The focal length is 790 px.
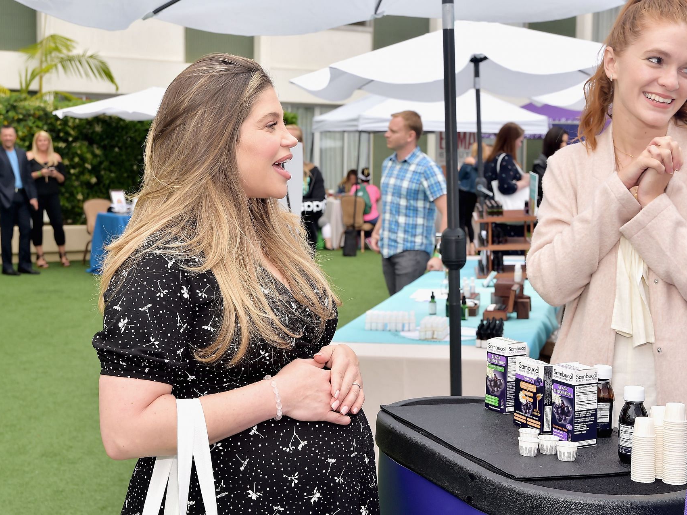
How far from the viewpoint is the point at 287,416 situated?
1.47 metres

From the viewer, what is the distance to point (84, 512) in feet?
11.0

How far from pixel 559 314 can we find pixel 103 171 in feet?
31.6

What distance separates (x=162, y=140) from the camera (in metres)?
1.54

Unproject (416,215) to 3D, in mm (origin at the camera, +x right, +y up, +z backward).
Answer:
(498, 284, -5425)

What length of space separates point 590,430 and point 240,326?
70cm

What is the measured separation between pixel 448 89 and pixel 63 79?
15046 millimetres

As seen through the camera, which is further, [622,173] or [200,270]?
[622,173]

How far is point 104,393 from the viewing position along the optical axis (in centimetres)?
128

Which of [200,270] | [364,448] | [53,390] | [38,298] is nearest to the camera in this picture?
[200,270]

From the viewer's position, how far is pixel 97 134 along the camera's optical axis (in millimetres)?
12704

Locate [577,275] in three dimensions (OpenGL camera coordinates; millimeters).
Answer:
(546, -42, -1862)

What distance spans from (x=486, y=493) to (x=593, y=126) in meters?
1.03

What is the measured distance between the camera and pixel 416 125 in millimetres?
5464

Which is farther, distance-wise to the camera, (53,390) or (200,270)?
(53,390)

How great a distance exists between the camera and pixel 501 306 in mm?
4154

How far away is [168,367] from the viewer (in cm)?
130

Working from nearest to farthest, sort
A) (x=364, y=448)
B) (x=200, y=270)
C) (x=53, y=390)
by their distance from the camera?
1. (x=200, y=270)
2. (x=364, y=448)
3. (x=53, y=390)

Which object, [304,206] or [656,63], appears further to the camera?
[304,206]

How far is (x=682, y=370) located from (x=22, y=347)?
18.9 feet

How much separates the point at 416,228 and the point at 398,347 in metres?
1.98

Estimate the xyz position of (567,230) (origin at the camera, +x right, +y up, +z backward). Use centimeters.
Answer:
(52, 6, -187)

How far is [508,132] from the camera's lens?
296 inches
